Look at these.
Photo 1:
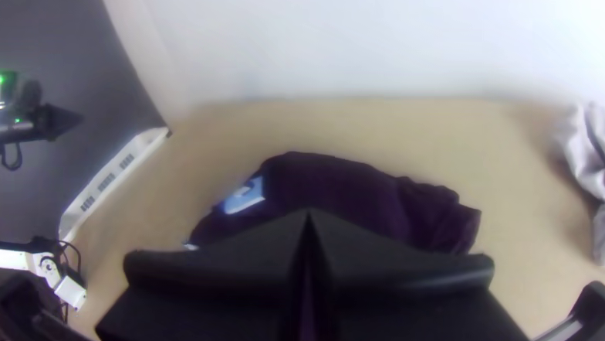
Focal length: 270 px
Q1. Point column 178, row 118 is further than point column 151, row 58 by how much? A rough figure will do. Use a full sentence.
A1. The camera's distance to point column 178, row 118 is greater than its distance to point column 151, row 58 by 0.28m.

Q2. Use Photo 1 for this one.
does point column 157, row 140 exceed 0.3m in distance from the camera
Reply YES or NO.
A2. YES

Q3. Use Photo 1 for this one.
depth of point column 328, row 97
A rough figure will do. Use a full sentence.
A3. The z-distance from the camera to point column 328, row 97 is 0.73m.

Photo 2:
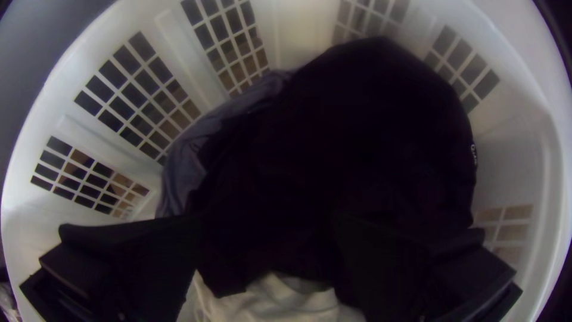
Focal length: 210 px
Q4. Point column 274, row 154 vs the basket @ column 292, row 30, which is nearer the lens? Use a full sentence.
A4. In the depth comparison of point column 274, row 154 and the basket @ column 292, row 30, the closer one is point column 274, row 154.

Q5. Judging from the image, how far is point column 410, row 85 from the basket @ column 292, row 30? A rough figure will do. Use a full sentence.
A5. Measured in 3D, the distance from point column 410, row 85 to the basket @ column 292, row 30 is 0.19m.

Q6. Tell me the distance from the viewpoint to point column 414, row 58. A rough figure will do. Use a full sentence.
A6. The estimated depth of point column 414, row 58 from the camera is 0.14m.

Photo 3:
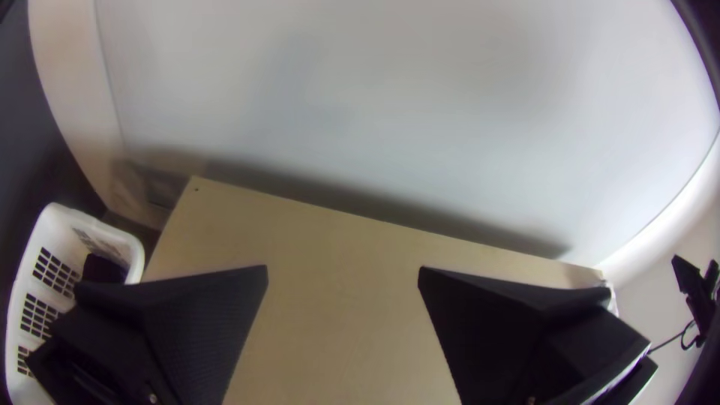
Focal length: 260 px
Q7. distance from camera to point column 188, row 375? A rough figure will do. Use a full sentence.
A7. Relative to the camera, point column 188, row 375 sits at a depth of 0.05m.

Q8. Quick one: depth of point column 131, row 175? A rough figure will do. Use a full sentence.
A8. The depth of point column 131, row 175 is 0.64m.

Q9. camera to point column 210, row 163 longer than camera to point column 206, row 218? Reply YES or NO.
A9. YES

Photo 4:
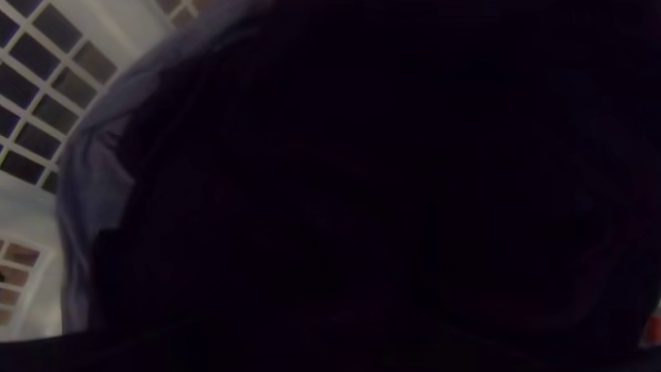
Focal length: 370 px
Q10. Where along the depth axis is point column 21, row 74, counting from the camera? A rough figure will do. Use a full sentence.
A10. The image puts point column 21, row 74 at a depth of 0.15m.

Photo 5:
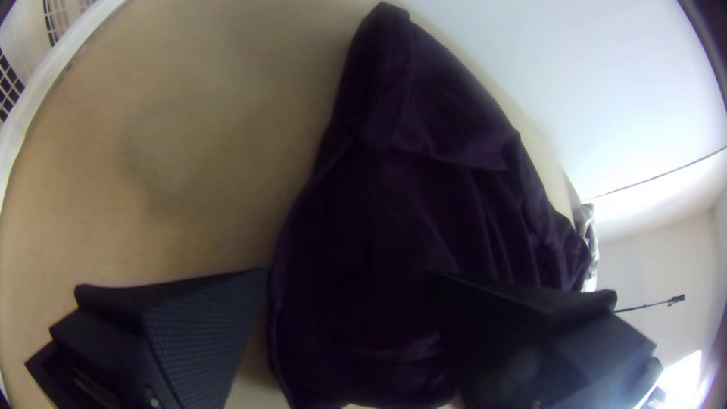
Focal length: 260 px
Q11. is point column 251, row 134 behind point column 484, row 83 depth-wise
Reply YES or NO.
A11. NO

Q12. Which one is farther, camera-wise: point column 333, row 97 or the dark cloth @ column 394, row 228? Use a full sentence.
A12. Of point column 333, row 97 and the dark cloth @ column 394, row 228, the one farther from the camera is point column 333, row 97.

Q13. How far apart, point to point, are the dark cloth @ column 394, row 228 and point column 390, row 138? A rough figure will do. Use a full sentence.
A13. The actual distance between the dark cloth @ column 394, row 228 and point column 390, row 138 is close to 0.06m.

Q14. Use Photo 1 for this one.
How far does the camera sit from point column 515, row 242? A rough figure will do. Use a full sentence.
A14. The range from the camera to point column 515, row 242 is 0.20m.

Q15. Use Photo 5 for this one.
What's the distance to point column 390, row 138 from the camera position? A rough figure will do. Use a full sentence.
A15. The camera sees point column 390, row 138 at a depth of 0.16m.

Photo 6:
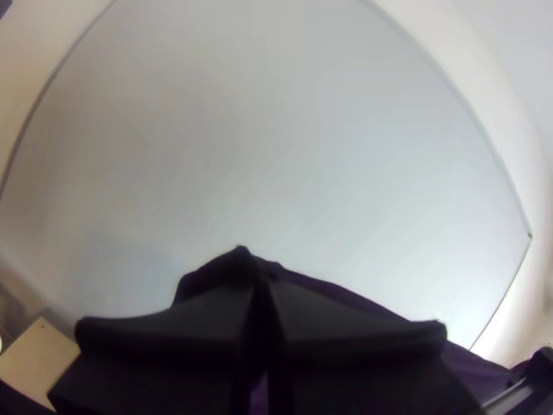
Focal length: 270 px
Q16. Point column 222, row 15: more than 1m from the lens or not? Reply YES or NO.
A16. NO

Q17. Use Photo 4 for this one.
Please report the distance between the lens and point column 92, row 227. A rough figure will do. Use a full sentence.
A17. From the lens, point column 92, row 227 is about 0.21m away.

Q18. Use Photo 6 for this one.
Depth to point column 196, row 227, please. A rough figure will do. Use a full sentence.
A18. The distance from the camera to point column 196, row 227 is 0.59m.

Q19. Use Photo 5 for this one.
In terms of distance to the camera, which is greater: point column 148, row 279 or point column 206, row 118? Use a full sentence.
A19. Of point column 148, row 279 and point column 206, row 118, the one with the larger depth is point column 206, row 118.

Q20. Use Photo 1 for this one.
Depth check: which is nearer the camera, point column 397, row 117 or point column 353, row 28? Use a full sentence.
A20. In the comparison between point column 397, row 117 and point column 353, row 28, the closer to the camera is point column 397, row 117.

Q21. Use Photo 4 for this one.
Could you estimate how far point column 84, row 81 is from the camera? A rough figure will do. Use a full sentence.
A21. The range from the camera to point column 84, row 81 is 0.19m.

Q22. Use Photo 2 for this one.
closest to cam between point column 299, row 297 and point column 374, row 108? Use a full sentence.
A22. Between point column 299, row 297 and point column 374, row 108, the one closer to the camera is point column 299, row 297.

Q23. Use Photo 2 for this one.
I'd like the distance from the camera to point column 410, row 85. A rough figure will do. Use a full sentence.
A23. Looking through the camera, point column 410, row 85 is about 0.15m away.

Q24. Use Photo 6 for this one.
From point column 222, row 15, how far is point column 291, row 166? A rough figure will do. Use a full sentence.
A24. Taking depth into account, point column 222, row 15 and point column 291, row 166 are 0.43m apart.

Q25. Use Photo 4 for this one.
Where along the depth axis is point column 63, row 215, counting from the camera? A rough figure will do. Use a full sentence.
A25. Point column 63, row 215 is at a depth of 0.21m.

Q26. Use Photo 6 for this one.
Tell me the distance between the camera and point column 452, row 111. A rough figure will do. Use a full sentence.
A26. Point column 452, row 111 lies at roughly 0.66m from the camera.

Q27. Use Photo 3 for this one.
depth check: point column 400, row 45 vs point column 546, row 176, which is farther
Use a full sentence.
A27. Looking at point column 400, row 45 and point column 546, row 176, the one further back is point column 546, row 176.

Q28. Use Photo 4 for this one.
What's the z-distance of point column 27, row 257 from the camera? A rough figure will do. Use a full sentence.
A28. The distance between the camera and point column 27, row 257 comes out to 0.20m.

